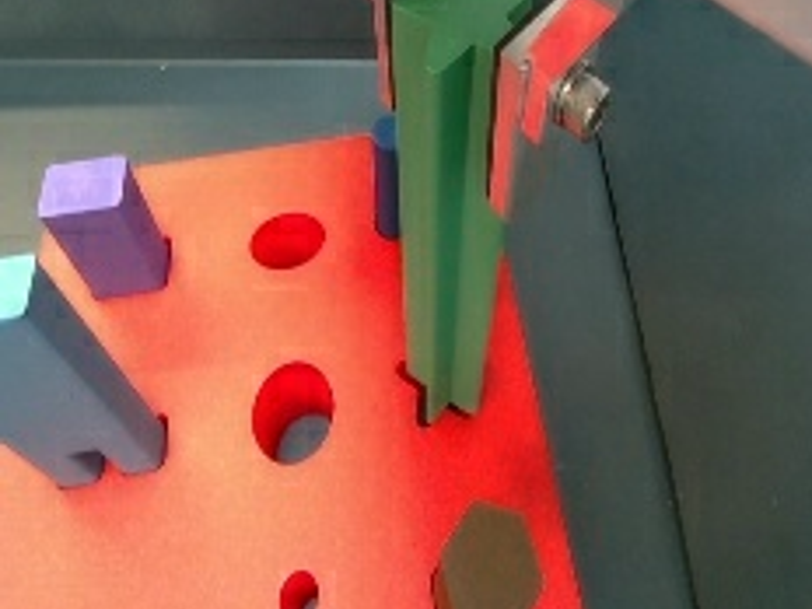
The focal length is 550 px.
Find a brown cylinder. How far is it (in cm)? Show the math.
Location: (488, 586)
Edge pixels: (438, 560), (535, 608)
Size in the image = sqrt((535 - 438)^2 + (608 - 560)^2) = 108 px
True size ≈ 3.1 cm
Distance from the camera = focal length * true size / size in the image = 550 * 3.1 / 108 = 15.8 cm
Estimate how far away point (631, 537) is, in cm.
27.1
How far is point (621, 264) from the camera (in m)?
0.341
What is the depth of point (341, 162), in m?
0.301
